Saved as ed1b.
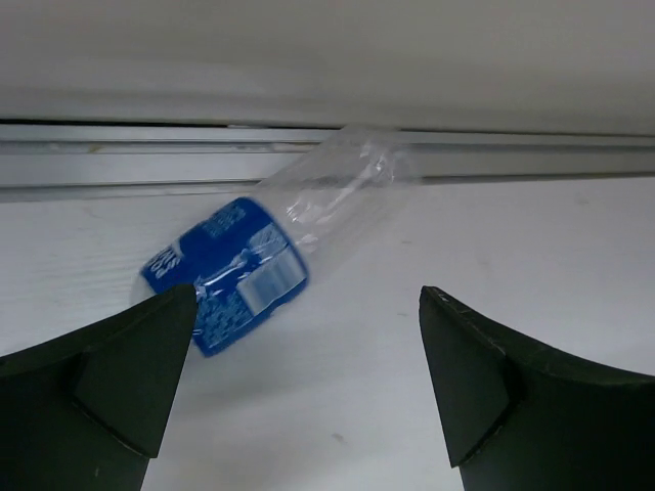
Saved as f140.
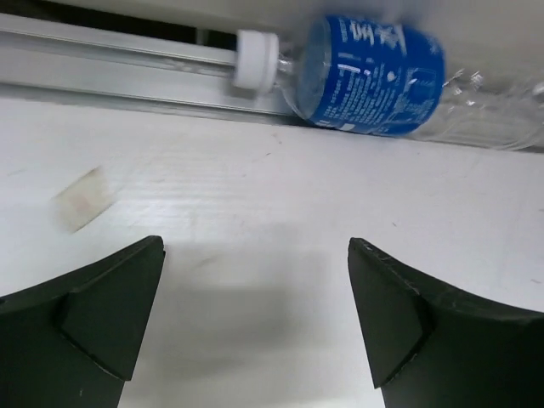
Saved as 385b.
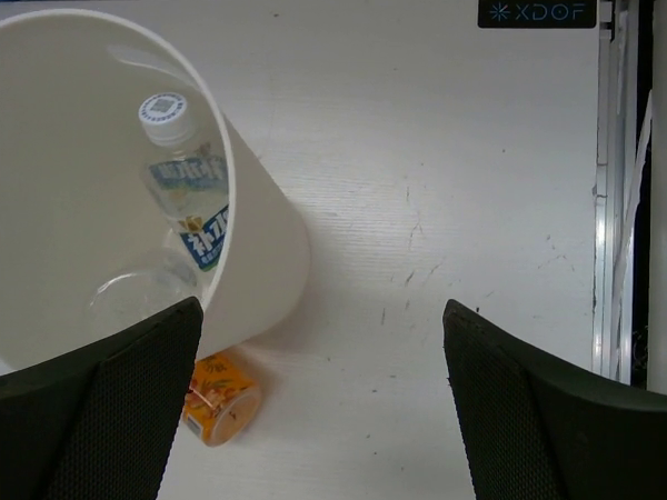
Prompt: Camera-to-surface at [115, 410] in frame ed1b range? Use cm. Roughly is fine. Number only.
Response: 9

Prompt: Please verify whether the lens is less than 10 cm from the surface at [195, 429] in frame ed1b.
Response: No

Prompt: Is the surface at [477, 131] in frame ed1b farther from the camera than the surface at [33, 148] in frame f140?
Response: Yes

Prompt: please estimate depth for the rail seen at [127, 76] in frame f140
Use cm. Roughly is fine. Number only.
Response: 18

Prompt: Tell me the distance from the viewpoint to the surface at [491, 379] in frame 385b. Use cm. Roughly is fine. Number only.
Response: 10

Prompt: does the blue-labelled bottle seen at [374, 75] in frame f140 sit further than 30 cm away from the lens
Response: No

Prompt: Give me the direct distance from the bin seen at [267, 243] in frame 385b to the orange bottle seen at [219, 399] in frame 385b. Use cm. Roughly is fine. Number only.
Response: 17

